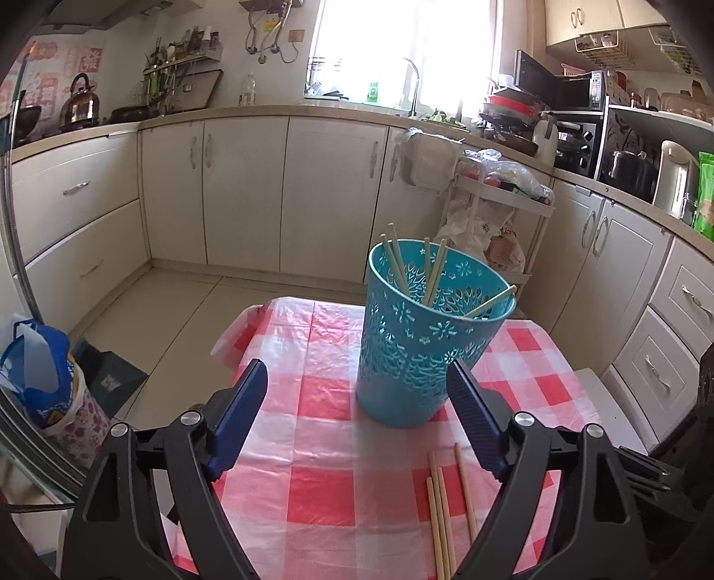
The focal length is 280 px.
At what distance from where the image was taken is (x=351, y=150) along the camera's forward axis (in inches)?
36.09

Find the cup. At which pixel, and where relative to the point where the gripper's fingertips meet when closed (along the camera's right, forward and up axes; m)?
(424, 339), offset (0.048, 0.054, 0.000)

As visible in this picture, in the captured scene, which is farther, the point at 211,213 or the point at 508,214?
the point at 211,213

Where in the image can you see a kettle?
[80,103]

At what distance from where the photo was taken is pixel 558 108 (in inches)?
37.73

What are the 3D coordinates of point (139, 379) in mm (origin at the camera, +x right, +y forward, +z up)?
(-684, 639, -282)

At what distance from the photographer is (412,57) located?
1.147m

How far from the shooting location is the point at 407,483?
0.663 feet

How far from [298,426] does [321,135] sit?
95.1cm

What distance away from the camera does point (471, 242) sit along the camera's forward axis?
82.1 centimetres

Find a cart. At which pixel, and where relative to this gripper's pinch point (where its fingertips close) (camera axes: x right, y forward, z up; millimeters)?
[504,210], offset (483, 636, 292)

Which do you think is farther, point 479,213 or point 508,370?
point 479,213

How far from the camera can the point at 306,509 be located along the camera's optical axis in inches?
6.65

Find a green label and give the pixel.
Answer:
(374, 92)

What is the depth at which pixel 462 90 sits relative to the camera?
3.973 feet

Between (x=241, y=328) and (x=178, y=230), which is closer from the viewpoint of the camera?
(x=241, y=328)

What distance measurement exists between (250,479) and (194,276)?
1.239 meters

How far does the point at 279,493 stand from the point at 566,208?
3.997 feet

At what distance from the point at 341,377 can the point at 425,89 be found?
1.625 metres

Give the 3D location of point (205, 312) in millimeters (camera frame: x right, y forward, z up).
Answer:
(-607, 993, -92)

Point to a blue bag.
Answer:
(36,370)

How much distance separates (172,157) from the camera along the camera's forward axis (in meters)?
0.887
